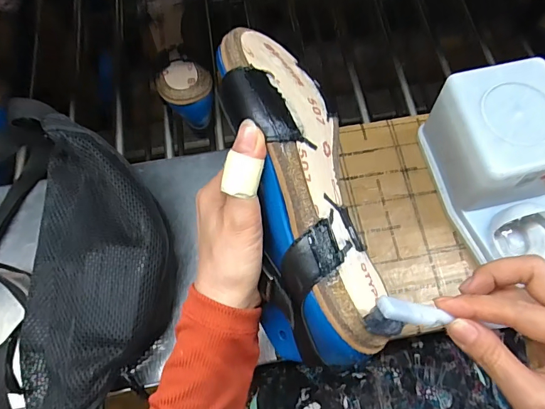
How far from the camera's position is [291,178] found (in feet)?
0.78

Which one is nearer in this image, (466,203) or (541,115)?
(541,115)

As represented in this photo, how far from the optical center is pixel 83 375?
32.6 cm

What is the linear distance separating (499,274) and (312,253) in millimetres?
115

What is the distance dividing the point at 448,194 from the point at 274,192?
0.24 meters

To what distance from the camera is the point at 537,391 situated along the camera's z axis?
0.20 m

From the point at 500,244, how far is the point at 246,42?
295 millimetres

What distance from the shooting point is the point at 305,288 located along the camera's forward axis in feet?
0.78

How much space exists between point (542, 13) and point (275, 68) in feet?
1.54

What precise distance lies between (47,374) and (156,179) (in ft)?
0.71

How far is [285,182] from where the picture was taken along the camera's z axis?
0.776 feet

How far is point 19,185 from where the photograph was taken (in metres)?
0.47

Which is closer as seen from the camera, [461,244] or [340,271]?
[340,271]

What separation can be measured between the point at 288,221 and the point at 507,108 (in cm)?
23.9

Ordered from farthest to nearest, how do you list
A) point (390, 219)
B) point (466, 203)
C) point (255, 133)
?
point (390, 219), point (466, 203), point (255, 133)

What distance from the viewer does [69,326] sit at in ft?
1.12

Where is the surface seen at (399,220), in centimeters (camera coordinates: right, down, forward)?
(13.3, 1.7, 41.5)

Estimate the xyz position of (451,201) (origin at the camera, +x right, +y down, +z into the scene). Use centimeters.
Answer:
(18.3, -0.3, 40.1)

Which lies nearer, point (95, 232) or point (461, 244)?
point (95, 232)

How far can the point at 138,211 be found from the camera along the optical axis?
0.35 meters

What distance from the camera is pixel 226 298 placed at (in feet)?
0.81

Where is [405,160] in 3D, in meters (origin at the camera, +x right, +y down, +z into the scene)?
(0.148, -0.049, 0.439)

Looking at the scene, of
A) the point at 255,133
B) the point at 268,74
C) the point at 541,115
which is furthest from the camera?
the point at 541,115
